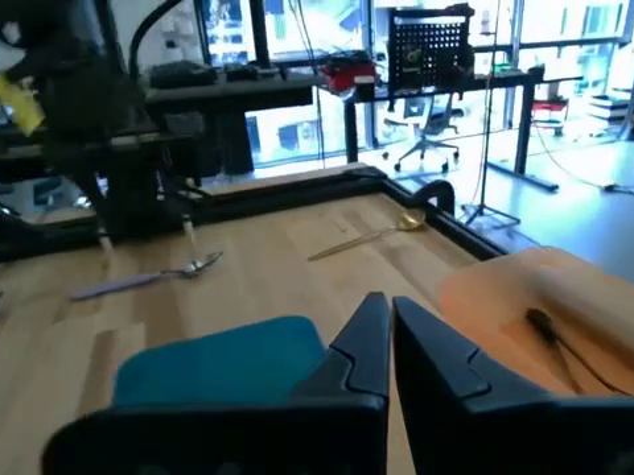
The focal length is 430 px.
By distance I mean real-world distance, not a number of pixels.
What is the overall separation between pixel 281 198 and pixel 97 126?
1.109 ft

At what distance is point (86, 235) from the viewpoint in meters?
0.611

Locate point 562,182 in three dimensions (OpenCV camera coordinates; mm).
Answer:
(1826, -410, 3013)

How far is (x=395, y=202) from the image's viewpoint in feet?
2.201

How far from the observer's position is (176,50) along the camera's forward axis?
2.866m

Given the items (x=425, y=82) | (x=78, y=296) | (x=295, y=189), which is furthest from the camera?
(x=425, y=82)

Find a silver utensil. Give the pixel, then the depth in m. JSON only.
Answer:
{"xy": [147, 279], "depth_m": 0.511}

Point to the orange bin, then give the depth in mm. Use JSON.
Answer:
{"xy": [588, 323], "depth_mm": 342}

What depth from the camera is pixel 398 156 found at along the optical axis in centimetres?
353.7

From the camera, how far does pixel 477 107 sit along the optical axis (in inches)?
134.60

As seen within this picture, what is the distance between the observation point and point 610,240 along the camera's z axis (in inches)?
86.61

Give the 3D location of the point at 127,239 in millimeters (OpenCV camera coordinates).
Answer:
(-263, 3, 622)

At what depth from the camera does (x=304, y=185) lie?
2.394 feet

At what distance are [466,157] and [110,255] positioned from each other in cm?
339.9

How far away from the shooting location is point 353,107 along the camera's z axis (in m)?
2.586

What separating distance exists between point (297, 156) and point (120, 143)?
10.509 ft

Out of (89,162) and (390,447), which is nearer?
(390,447)

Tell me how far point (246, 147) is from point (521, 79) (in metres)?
2.036

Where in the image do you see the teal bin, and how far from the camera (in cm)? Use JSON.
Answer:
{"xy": [219, 363], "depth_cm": 30.3}

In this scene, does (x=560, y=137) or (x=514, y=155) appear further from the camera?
(x=560, y=137)
